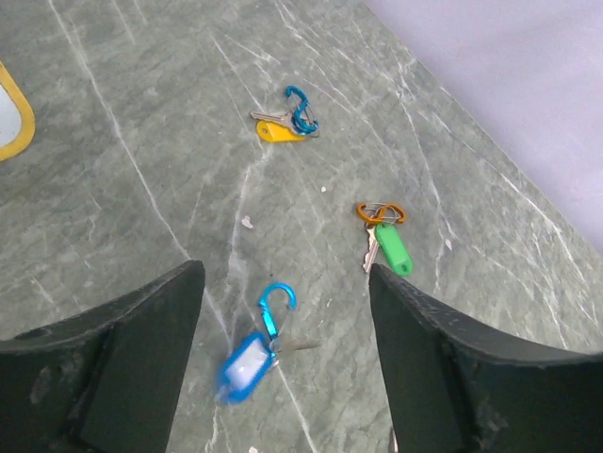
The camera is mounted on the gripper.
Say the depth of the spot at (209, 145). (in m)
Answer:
0.275
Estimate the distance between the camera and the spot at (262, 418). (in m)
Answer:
0.213
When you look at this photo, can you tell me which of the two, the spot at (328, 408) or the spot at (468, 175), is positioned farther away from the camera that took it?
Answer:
spot at (468, 175)
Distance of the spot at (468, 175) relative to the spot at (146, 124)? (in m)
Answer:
0.328
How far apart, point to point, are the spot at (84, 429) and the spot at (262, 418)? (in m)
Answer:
0.160
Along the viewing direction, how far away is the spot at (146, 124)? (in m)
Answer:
0.260
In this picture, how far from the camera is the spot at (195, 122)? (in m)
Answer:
0.278
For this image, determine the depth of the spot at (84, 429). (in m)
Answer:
0.071
